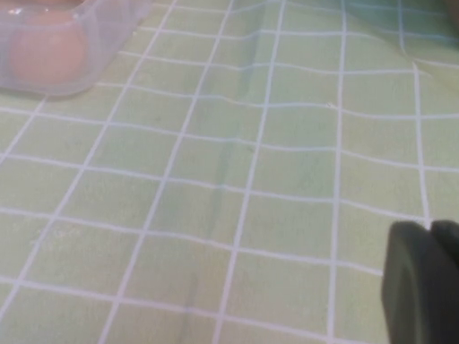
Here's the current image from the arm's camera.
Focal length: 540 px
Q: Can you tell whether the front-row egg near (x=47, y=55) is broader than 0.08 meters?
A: no
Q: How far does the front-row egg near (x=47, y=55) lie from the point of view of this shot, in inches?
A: 12.7 inches
